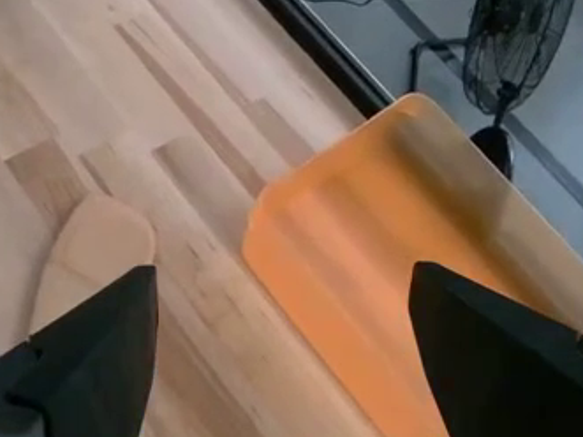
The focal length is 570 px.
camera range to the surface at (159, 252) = 38.3 cm.
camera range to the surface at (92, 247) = 36.5 cm.
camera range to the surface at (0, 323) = 32.6 cm.
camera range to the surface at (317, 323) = 37.2 cm.
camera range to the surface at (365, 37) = 185.9 cm.
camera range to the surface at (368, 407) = 37.9 cm.
